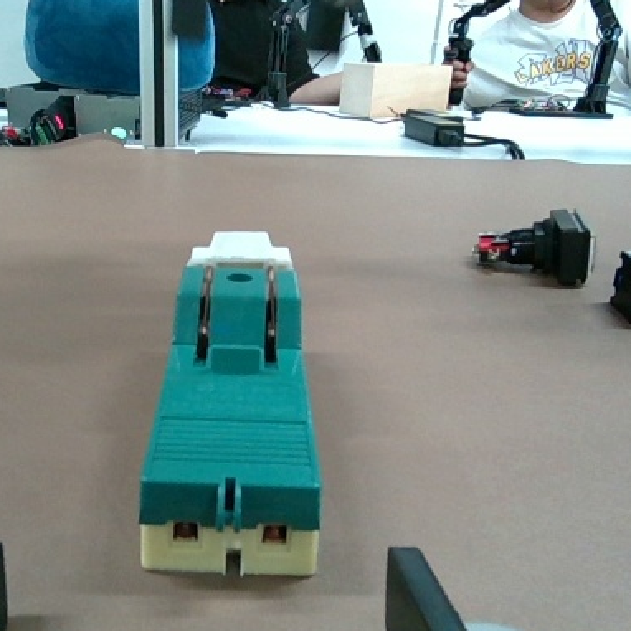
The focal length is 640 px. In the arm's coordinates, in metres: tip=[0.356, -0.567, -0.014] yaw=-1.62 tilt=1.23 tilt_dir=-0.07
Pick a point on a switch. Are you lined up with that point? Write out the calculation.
Switch: at (233, 431)
Where the gripper would land if lowered vertically: (197, 581)
Gap right in the picture ~ 0.008 m
Gap up in the picture ~ 0.018 m
Picture right, in the arm's axes = (cos(yaw), sin(yaw)) = (cos(-1.62), sin(-1.62)) = (-0.049, -0.999)
Picture up, in the arm's axes = (-sin(yaw), cos(yaw)) = (0.999, -0.049)
Move = gap right * picture right + gap up * picture up = 0.008 * (-0.049, -0.999) + 0.018 * (0.999, -0.049) = (0.018, -0.009) m
New position = tip + move = (0.356, -0.567) + (0.018, -0.009) = (0.374, -0.576) m
Length of the move = sqrt(0.018**2 + (-0.009)**2) = 0.02012 m
Lined up (within 0.02 m)? 0.02012 >= 0.02, so no
